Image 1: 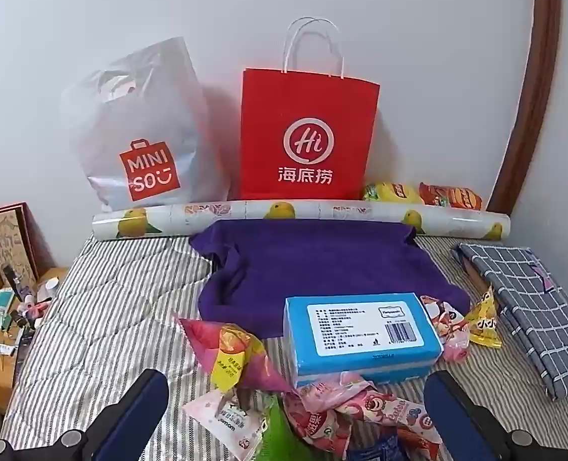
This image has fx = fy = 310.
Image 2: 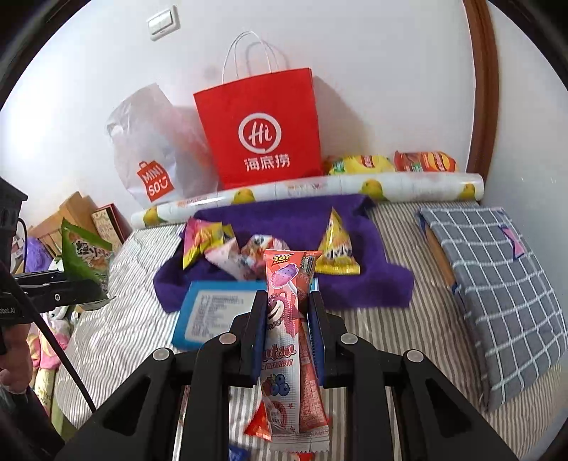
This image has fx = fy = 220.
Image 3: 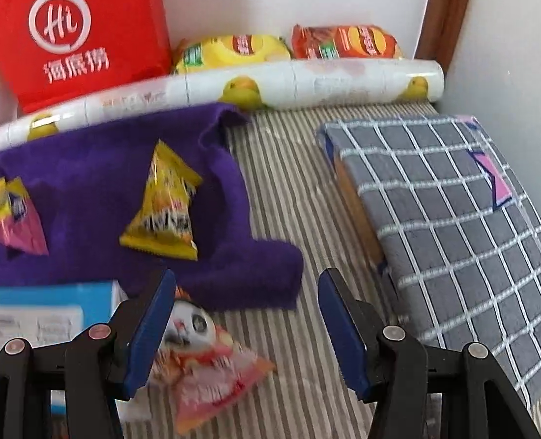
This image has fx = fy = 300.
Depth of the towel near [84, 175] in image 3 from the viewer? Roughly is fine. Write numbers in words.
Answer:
Twenty-nine centimetres.
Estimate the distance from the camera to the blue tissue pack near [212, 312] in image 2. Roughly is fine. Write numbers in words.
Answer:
Twenty-two centimetres.
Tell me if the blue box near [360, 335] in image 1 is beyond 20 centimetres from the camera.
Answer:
Yes.
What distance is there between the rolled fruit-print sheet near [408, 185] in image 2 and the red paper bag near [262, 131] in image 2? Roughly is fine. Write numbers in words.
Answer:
Thirty centimetres.
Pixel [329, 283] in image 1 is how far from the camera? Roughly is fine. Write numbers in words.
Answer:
Forty-three centimetres.
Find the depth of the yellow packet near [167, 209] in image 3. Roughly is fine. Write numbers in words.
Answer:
Twenty-two centimetres.
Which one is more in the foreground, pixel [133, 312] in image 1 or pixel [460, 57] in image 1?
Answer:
Pixel [133, 312] in image 1.
